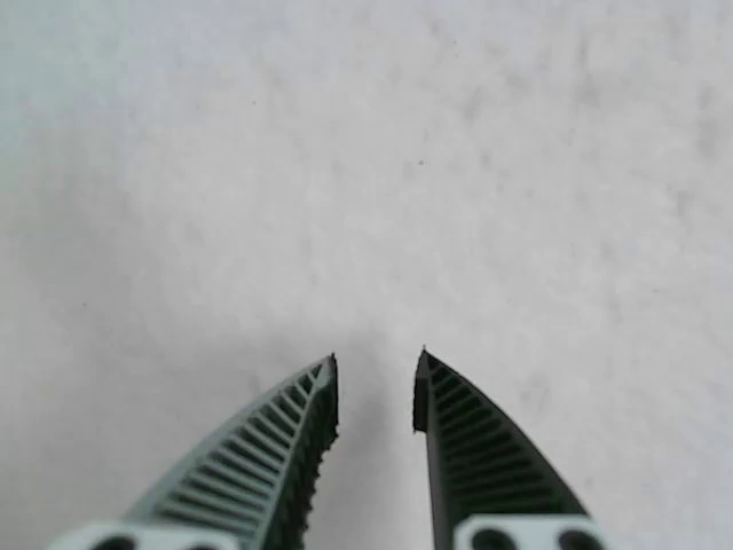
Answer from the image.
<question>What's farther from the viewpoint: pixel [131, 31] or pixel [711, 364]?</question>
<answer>pixel [131, 31]</answer>
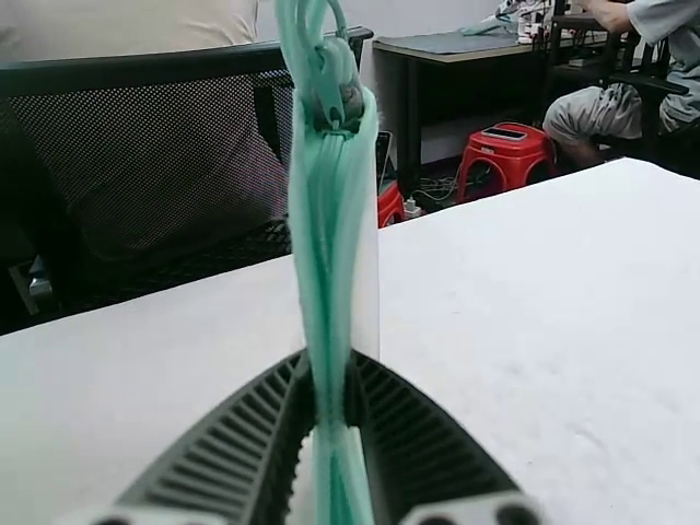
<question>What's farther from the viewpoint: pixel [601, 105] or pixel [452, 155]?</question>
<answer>pixel [452, 155]</answer>
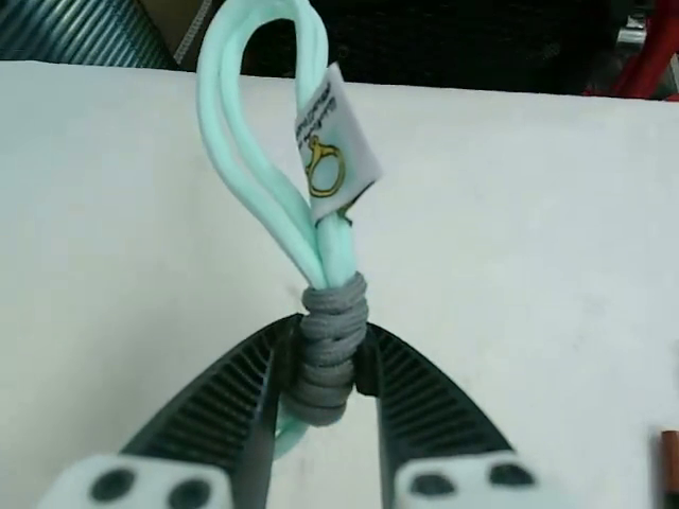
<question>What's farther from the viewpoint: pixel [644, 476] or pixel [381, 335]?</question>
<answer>pixel [644, 476]</answer>
